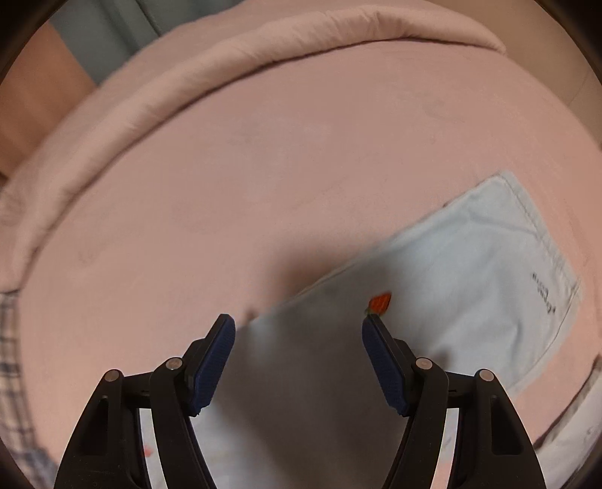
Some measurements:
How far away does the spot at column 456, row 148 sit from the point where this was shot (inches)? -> 6.0 in
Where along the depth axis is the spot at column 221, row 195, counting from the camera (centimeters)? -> 17.9 cm
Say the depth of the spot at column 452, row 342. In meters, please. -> 0.110 m
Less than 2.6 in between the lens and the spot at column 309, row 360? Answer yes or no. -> no
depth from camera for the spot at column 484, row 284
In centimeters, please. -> 11.5 cm
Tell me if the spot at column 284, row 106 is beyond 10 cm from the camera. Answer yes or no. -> yes
